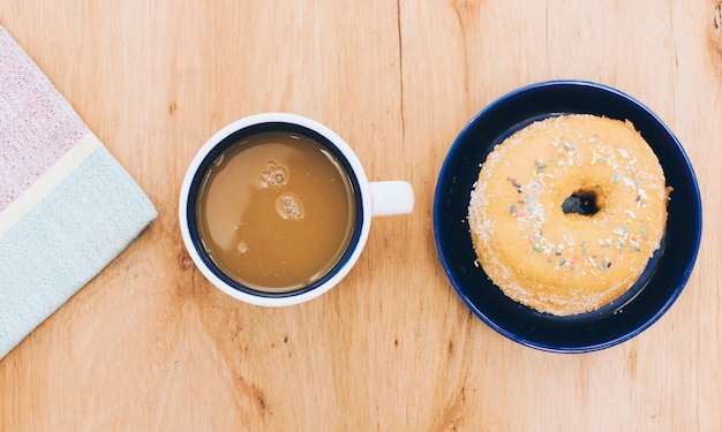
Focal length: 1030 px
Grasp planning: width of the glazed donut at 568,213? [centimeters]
Best guess: 8.9 cm.

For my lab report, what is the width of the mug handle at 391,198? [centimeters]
Around 1.5 cm, I'd say.

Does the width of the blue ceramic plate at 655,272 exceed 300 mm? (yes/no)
No

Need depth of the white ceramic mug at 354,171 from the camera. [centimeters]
The camera is 45.7 cm from the white ceramic mug at 354,171.

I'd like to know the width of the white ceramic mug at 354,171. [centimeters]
My estimate is 8.4 cm.

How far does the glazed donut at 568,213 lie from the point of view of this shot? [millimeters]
Somewhere near 502 mm.

